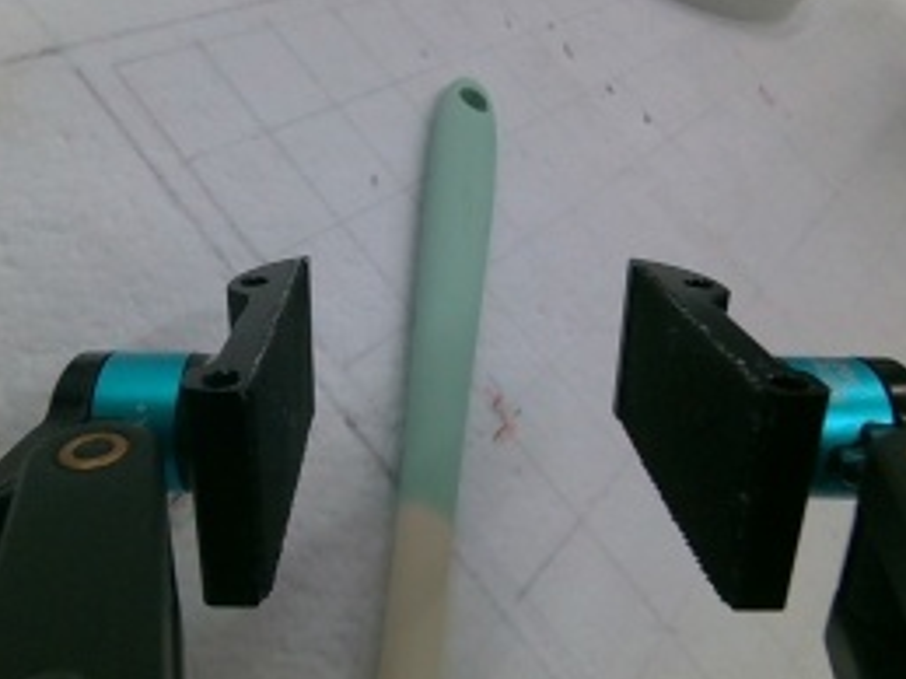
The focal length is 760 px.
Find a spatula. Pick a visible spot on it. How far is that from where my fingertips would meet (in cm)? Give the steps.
Where the fingertips would meet: pixel (460, 335), depth ≈ 11.4 cm
Spatula: pixel (449, 323), depth ≈ 14.4 cm
Ahead = object depth - fingertip depth = 14.4 - 11.4 = 3.0 cm
Right of the fingertips ≈ 0.1 cm
Down from the fingertips ≈ 0.0 cm
Total distance = √(ahead² + right² + down²) = √(3.0² + 0.1² + 0.0²) = 3.0 cm
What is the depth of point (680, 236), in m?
0.200
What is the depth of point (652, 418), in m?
0.096
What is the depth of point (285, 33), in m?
0.168
